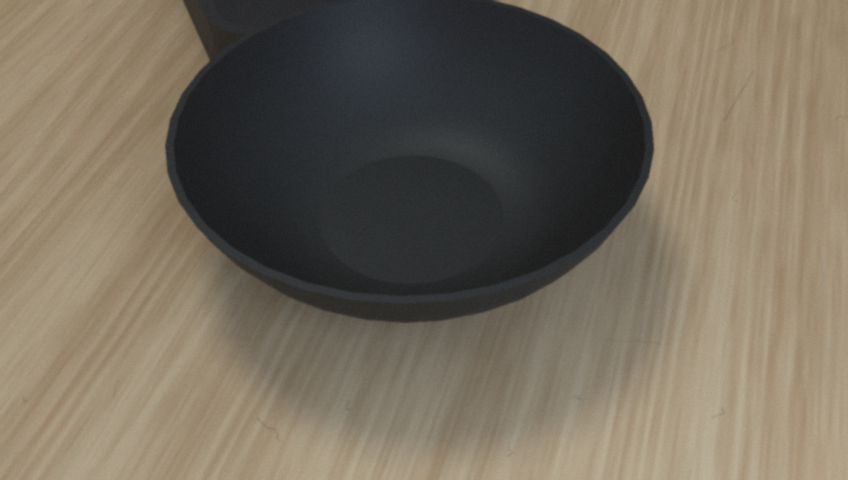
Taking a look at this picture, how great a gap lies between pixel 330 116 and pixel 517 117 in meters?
0.079

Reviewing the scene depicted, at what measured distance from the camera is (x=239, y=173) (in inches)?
14.91

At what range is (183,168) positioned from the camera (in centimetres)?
34.4

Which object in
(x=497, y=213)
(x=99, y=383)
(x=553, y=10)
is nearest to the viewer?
(x=99, y=383)

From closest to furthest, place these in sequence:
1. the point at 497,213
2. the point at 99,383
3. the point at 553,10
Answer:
the point at 99,383
the point at 497,213
the point at 553,10

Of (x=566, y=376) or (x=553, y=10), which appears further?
(x=553, y=10)

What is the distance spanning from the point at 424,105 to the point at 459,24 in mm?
37

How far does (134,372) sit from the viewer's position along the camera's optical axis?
33.9 centimetres

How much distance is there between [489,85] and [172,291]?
0.157 metres

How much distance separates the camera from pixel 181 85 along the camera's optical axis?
0.456 metres

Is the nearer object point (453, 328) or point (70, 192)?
point (453, 328)

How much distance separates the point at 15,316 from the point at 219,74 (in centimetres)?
11.9

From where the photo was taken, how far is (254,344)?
348 mm

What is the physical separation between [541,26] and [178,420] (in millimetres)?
210

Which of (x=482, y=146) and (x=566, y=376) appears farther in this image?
(x=482, y=146)

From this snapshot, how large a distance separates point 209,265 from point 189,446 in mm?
81

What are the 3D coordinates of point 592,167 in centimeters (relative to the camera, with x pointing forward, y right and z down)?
(37.4, 6.5, -2.8)

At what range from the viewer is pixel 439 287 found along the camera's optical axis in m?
0.360

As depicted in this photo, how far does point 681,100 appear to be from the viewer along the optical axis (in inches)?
17.50

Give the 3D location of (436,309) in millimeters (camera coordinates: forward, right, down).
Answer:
(299, 4, 21)

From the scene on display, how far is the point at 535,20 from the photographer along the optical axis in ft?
1.313

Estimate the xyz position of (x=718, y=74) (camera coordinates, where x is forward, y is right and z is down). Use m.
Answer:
(0.458, 0.138, -0.078)

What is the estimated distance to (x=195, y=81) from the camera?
14.61 inches
